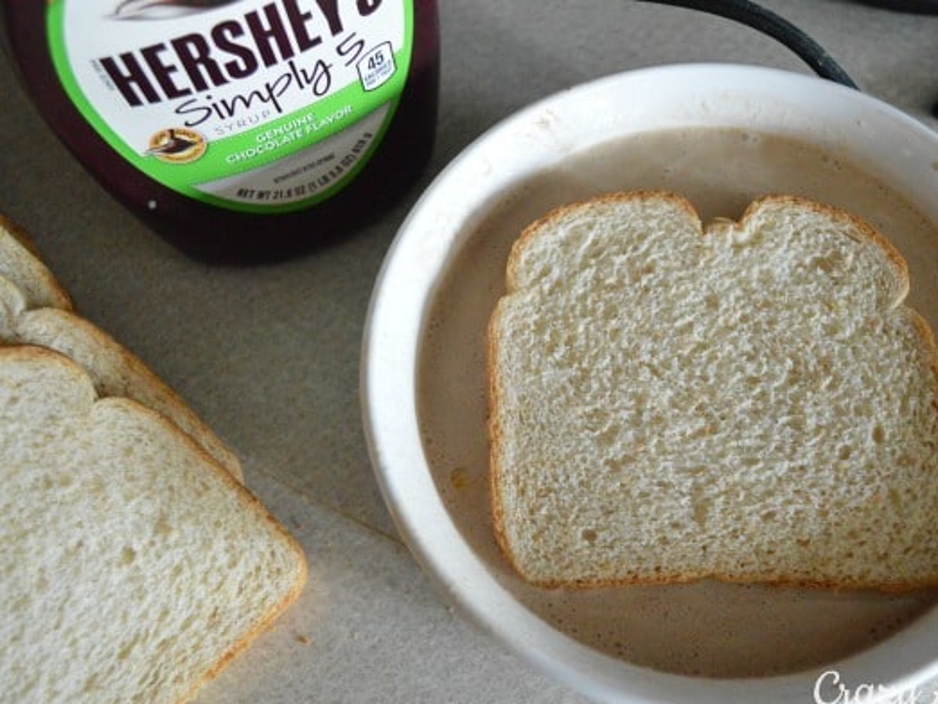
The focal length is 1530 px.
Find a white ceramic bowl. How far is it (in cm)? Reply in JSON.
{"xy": [917, 184], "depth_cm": 38.3}
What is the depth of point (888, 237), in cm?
38.8
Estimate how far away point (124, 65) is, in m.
0.317
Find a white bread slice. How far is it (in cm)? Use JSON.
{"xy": [719, 404], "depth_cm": 37.0}
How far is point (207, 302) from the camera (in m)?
0.392
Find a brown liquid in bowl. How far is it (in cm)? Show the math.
Pixel: (703, 604)
Endpoints: (638, 140), (773, 674)
Span in the image = sqrt((773 - 638)^2 + (674 - 140)^2) = 551 px
Physical span: about 13.6 cm
Distance from the camera = focal length * physical span / span in the image = 1530 * 13.6 / 551 = 37.8 cm
